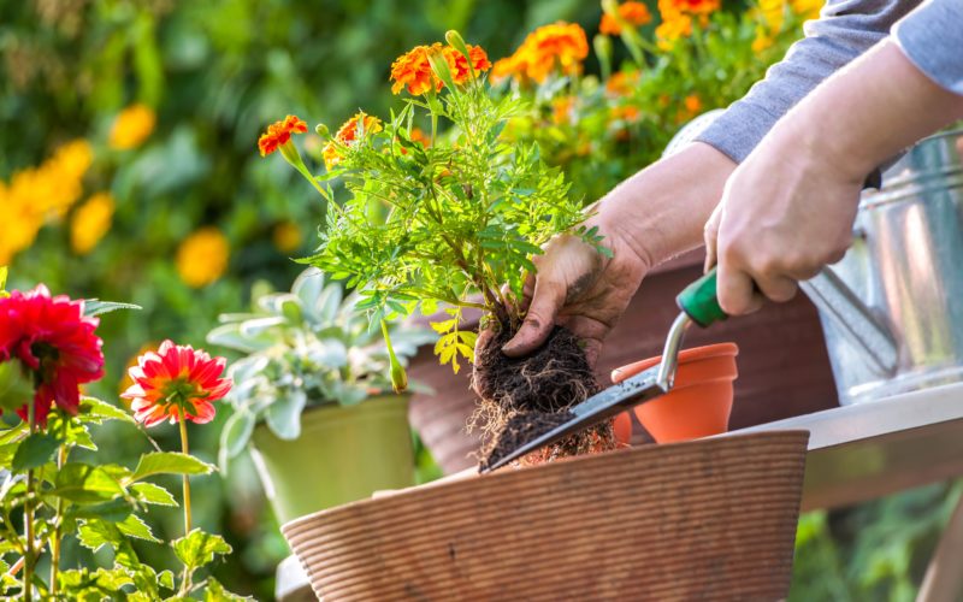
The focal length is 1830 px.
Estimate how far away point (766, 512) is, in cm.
110.1
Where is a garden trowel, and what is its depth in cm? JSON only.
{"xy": [638, 384], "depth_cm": 114.7}
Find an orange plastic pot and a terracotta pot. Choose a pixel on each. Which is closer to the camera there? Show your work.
Orange plastic pot: pixel (687, 395), depth ≈ 133.3 cm
Terracotta pot: pixel (643, 335), depth ≈ 158.3 cm
Comparison: 133.3 < 158.3
Answer: orange plastic pot
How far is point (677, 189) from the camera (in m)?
1.390
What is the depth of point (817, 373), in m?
1.624
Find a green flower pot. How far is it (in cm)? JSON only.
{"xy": [336, 456], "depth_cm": 184.7}
